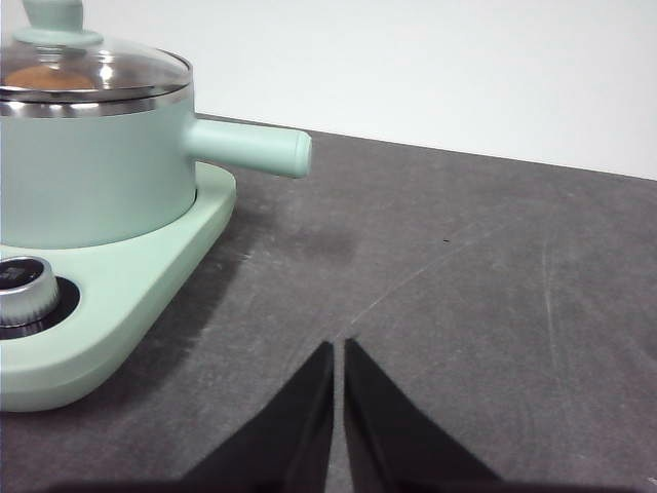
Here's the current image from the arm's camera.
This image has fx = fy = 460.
(1) How much distance separates the camera from the pot handle? A rough figure will do.
Solution: The camera depth at the pot handle is 30 centimetres.
(2) Would you say the pot handle is wider than 5.6 centimetres? Yes or no?
Solution: no
(3) how long is the pot handle
A rough figure will do.
Solution: Measured along its longest side, the pot handle is about 8 centimetres.
